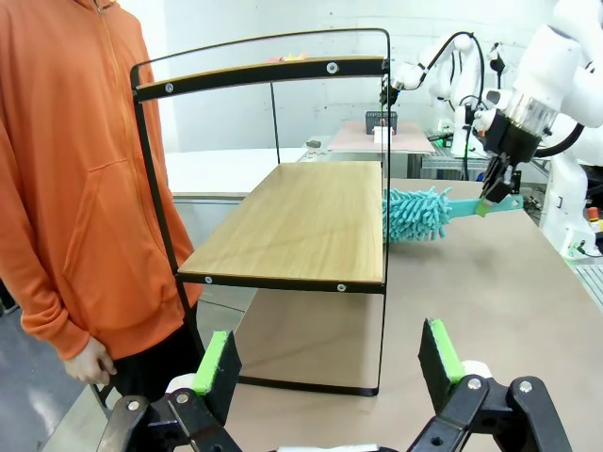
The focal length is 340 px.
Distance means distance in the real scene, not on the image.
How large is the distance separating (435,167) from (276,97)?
2.248m

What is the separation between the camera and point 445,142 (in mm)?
2037

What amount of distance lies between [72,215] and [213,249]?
0.815 feet

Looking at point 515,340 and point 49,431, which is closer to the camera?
point 515,340

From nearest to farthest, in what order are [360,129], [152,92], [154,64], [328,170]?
[152,92] < [328,170] < [154,64] < [360,129]

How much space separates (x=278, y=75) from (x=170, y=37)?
6.234ft

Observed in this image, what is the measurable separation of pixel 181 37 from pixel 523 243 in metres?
2.062

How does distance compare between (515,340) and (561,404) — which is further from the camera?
(515,340)

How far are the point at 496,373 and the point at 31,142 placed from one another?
680mm

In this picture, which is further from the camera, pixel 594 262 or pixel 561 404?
pixel 594 262

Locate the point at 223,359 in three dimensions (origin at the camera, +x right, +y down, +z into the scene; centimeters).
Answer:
(-3.0, 4.9, 12.3)

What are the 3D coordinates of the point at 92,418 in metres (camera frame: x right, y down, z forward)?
(-0.890, 0.795, 1.096)

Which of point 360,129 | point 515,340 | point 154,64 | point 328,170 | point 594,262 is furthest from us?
point 360,129

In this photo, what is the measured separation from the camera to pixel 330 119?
3517 millimetres

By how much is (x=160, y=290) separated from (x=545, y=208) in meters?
1.047

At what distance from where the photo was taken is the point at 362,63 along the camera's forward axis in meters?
0.208

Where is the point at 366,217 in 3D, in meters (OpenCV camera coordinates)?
(0.077, -0.018, 0.409)

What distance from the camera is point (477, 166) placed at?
1707mm

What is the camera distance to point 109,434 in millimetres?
76

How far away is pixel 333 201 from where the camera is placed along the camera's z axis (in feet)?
1.505

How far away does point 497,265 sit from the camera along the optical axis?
56.5 cm

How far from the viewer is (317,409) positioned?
1.139ft

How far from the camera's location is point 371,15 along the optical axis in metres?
2.822
